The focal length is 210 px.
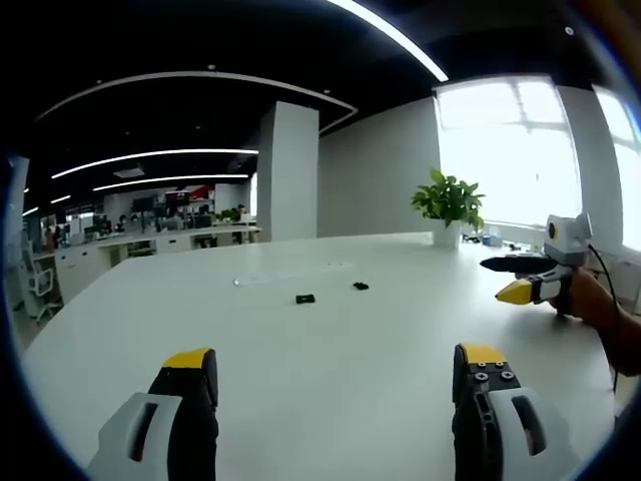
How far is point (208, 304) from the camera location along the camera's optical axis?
0.29 metres

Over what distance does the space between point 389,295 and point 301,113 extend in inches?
137.77

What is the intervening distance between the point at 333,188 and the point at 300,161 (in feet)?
2.54

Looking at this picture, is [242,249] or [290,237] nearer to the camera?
[242,249]

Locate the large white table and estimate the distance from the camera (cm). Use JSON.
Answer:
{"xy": [300, 370], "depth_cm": 16.8}

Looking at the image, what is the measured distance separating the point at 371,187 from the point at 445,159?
1173 mm

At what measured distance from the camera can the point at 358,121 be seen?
295.9 centimetres

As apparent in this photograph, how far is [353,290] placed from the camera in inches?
14.83

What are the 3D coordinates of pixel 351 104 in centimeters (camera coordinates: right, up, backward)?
(31.9, 227.5, -270.0)

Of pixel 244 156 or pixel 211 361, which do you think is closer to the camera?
pixel 211 361

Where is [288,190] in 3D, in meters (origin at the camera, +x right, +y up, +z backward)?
(-0.607, 0.898, -2.991)

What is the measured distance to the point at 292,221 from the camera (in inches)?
120.28

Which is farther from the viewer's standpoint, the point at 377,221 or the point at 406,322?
the point at 377,221

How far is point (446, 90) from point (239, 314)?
121.46 inches

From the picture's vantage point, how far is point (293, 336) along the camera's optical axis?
8.83 inches

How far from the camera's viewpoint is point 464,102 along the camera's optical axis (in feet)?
5.55

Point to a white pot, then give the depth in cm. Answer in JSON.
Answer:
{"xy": [446, 235], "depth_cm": 86.9}

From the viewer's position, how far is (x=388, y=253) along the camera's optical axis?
746mm

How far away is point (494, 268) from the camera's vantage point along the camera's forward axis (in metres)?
0.28
